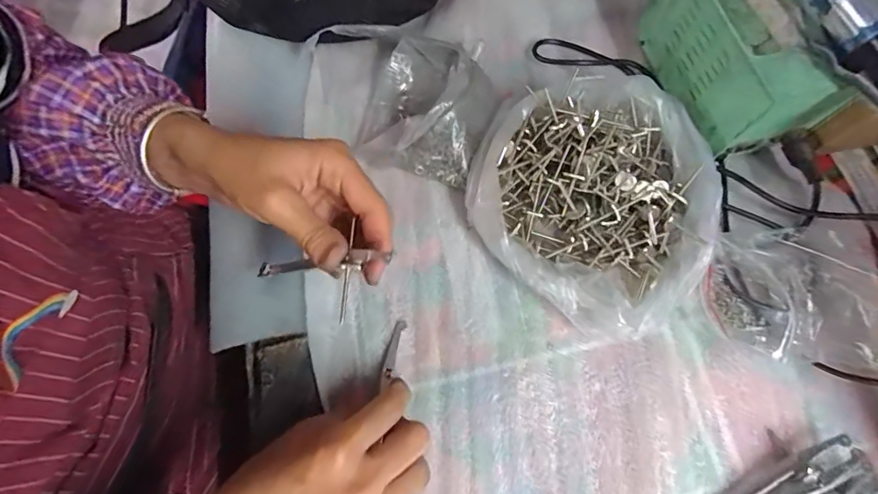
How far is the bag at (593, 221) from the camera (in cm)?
34.9
